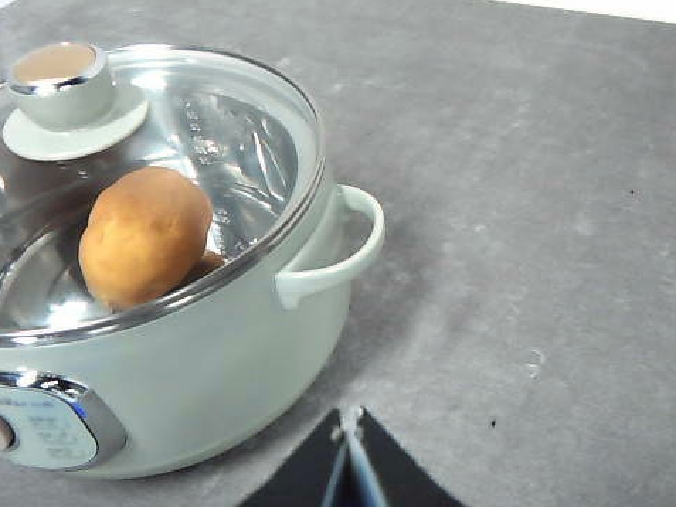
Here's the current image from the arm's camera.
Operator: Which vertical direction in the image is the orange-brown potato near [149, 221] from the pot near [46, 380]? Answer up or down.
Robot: up
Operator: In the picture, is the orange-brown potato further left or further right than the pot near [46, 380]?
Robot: right
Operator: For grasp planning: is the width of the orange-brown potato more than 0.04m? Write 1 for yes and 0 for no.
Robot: 1
